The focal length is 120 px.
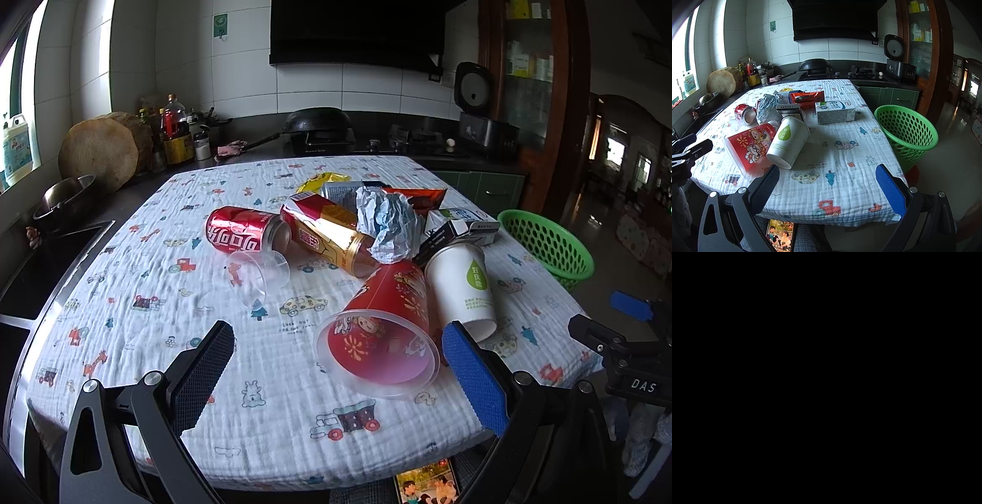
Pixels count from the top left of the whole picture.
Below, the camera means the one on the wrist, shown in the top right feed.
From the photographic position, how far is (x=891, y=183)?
77 mm

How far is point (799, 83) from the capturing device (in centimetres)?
71.9

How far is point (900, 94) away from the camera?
2.796 ft

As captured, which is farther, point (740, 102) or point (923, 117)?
point (740, 102)

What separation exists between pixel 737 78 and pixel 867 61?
4.409ft

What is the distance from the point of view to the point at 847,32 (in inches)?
35.31

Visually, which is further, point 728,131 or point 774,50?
point 774,50

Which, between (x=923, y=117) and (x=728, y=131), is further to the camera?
(x=923, y=117)

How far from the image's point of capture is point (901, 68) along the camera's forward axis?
80.6 cm

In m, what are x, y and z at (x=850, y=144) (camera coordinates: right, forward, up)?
(0.054, 0.266, -0.029)

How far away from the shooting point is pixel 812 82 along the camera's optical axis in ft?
2.38

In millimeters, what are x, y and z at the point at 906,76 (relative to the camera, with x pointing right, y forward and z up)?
(742, 832, 514)

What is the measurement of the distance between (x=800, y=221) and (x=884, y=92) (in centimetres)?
98.5

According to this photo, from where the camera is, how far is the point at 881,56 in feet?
3.59

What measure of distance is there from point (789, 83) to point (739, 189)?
82.1cm

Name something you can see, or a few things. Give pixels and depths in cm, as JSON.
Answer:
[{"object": "red snack bag", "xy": [806, 97], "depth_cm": 34.4}, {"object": "white paper cup", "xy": [788, 142], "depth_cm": 20.0}, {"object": "green basket", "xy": [907, 131], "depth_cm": 47.3}, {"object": "milk carton", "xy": [834, 111], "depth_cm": 31.6}]

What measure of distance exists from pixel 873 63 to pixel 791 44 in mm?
962

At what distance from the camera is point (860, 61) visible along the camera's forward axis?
3.751 ft
